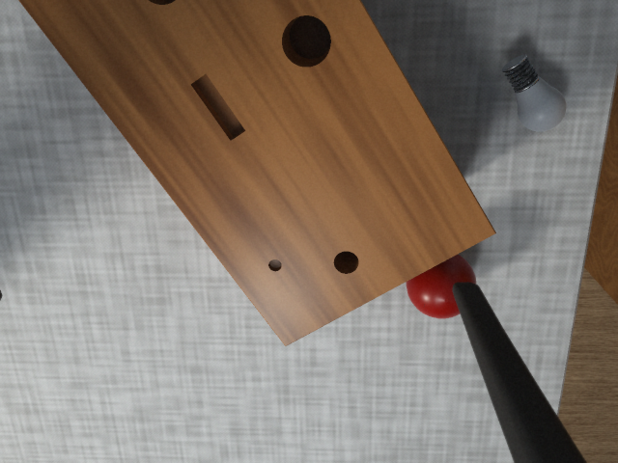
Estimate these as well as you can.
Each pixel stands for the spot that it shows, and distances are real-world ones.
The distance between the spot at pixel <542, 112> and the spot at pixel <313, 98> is 13 cm.
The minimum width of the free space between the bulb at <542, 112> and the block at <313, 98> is 4 cm.
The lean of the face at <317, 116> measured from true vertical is 90°.
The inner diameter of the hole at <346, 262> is 1 cm.
